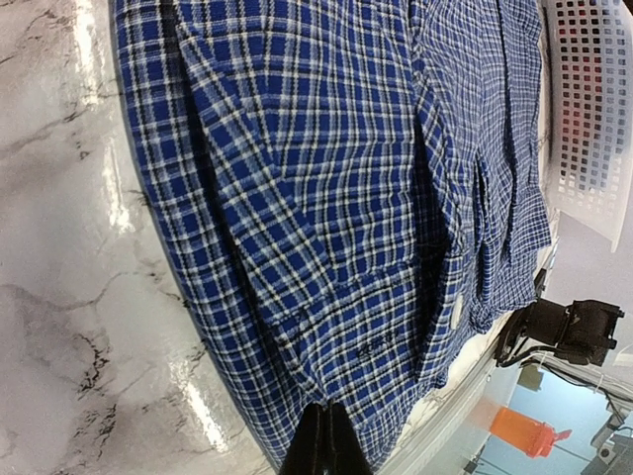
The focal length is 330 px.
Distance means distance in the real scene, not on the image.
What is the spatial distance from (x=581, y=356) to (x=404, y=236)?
1.331ft

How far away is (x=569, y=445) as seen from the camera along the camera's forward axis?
1988 mm

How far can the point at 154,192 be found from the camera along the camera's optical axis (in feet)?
0.23

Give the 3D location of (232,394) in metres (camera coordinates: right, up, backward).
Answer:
(-0.033, -0.055, -0.110)

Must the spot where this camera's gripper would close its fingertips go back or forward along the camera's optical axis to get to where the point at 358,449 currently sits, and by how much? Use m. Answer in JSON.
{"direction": "back", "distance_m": 0.027}

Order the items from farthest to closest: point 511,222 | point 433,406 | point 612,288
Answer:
point 612,288 > point 433,406 > point 511,222

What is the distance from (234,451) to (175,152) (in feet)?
0.39

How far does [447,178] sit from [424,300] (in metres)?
0.05

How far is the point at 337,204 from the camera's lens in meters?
0.10

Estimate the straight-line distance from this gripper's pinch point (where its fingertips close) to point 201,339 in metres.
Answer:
0.04

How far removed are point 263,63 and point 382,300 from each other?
0.299ft

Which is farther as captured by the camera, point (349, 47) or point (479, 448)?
point (479, 448)

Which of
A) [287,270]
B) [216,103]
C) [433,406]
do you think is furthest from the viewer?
[433,406]

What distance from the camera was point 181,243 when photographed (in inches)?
3.01

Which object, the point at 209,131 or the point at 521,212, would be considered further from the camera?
the point at 521,212

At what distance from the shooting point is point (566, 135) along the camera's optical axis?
0.988ft

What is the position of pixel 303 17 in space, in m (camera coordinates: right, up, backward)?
(-0.005, 0.060, -0.074)

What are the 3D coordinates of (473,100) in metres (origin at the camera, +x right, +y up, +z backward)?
(0.075, 0.071, -0.144)

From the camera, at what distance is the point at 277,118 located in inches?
3.14

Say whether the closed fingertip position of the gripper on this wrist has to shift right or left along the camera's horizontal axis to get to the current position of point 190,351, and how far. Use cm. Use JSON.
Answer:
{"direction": "left", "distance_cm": 4.2}

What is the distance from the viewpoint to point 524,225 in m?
0.24

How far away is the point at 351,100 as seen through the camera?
0.09 meters

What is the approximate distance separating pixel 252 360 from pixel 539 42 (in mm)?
386

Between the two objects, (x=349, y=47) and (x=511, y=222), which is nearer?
(x=349, y=47)

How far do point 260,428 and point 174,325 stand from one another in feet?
0.17

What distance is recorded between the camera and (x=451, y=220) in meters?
0.13

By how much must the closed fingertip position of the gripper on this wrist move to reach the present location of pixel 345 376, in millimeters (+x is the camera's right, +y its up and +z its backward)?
(8, 2, -28)
